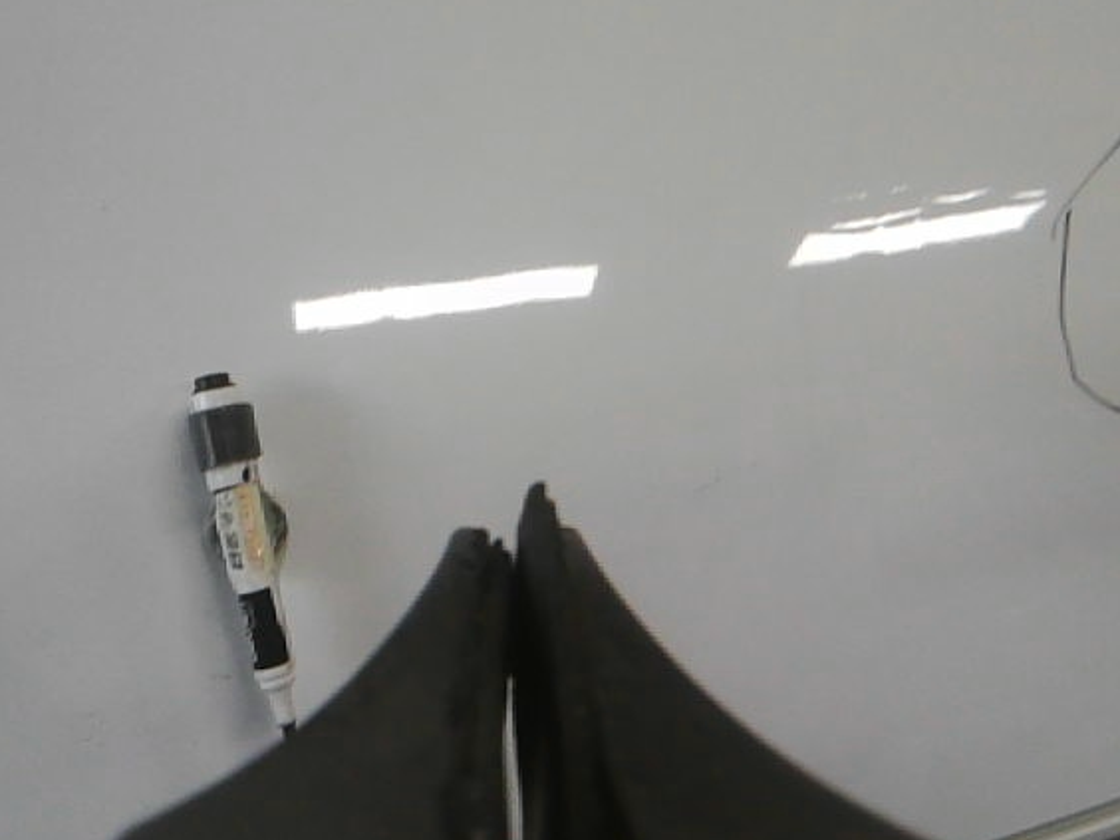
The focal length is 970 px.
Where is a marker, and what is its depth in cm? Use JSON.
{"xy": [251, 529], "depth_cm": 36.1}
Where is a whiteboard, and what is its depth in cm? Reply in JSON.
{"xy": [807, 420], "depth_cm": 44.9}
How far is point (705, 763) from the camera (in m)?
0.069
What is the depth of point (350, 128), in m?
0.391
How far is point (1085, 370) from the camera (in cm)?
49.0
